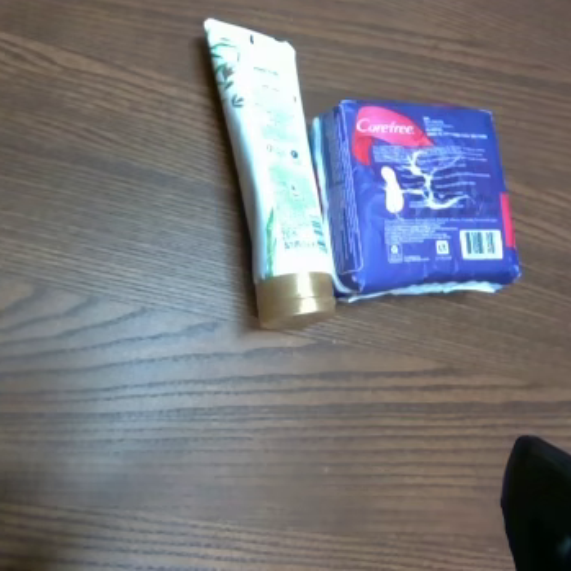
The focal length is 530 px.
whats the distance gripper tips -> the crinkled blue packet seen at (x=404, y=156)
I need it in cm. About 29.5cm.
left/right distance from the fingertips to the tube seen at (x=252, y=58)
I need it in cm. 2.4cm to the right.
How far does the hand have to reach forward to get level with the tube seen at (x=252, y=58)? I need it in cm. About 31.7cm.
